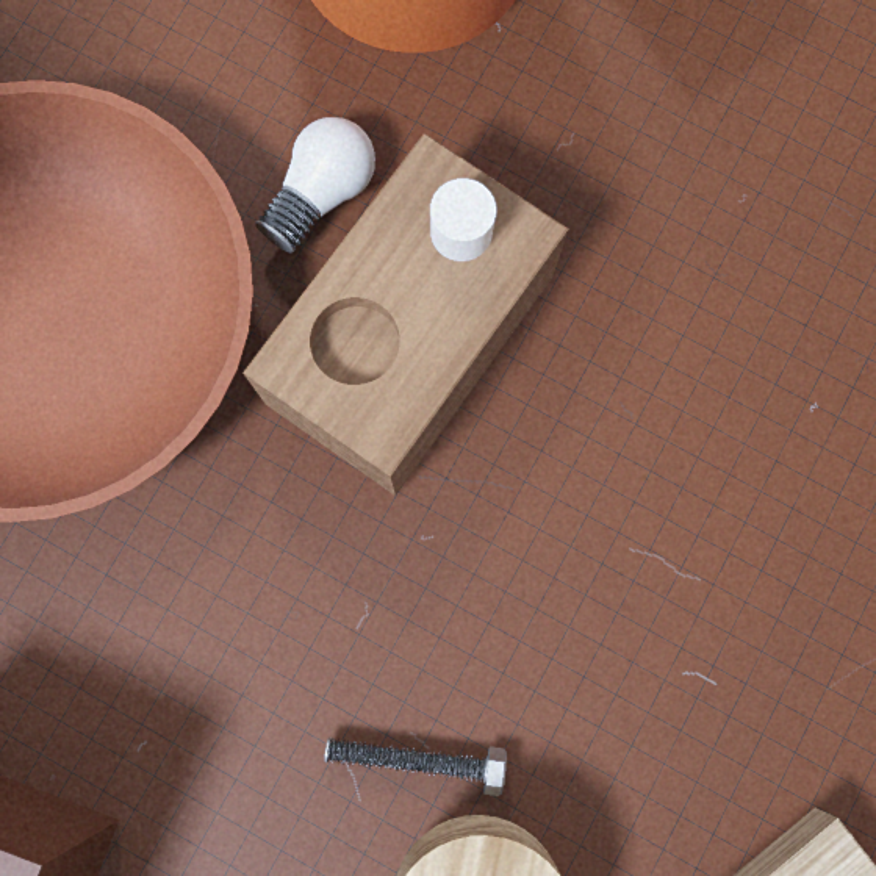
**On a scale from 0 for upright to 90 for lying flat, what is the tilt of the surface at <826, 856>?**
approx. 90°

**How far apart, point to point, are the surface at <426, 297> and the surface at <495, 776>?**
approx. 4.3 inches

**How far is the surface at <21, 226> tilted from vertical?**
approx. 90°

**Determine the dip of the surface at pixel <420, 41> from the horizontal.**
approx. 85°

